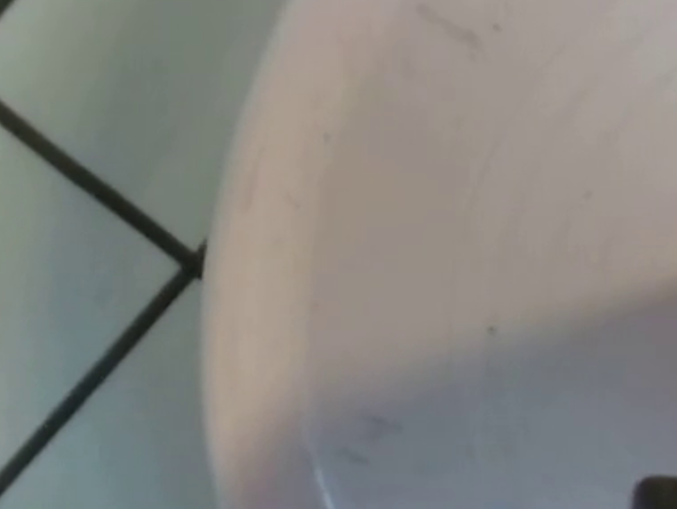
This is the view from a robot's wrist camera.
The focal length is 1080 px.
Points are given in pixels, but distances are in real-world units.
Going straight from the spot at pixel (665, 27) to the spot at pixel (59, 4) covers 8 cm.
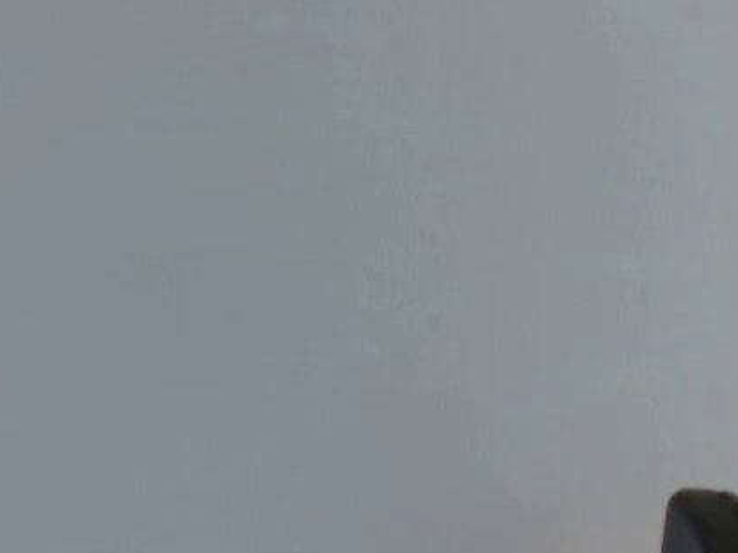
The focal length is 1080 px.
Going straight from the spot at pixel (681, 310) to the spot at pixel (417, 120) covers 16 cm.
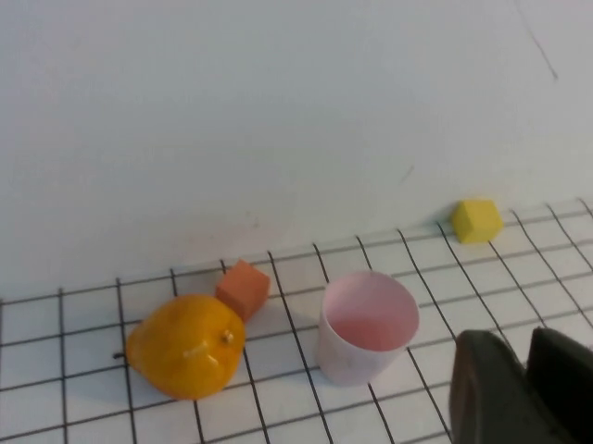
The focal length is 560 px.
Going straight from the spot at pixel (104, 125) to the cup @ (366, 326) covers 28 cm.
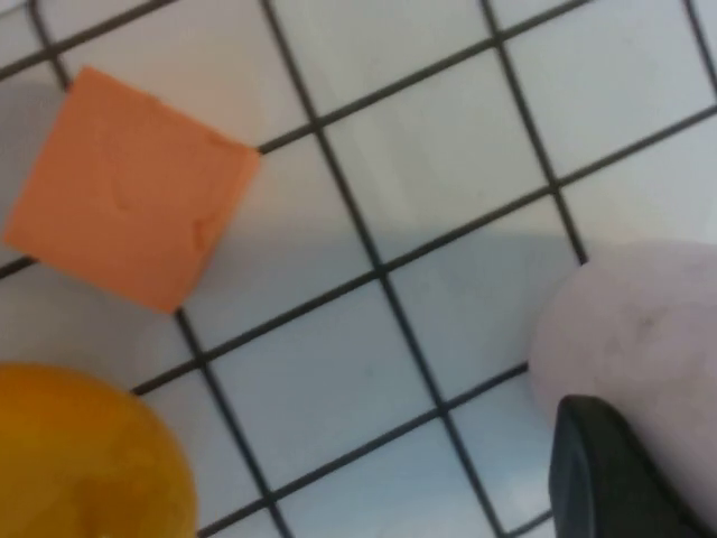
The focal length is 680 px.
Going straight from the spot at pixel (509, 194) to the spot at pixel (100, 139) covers 11 cm.
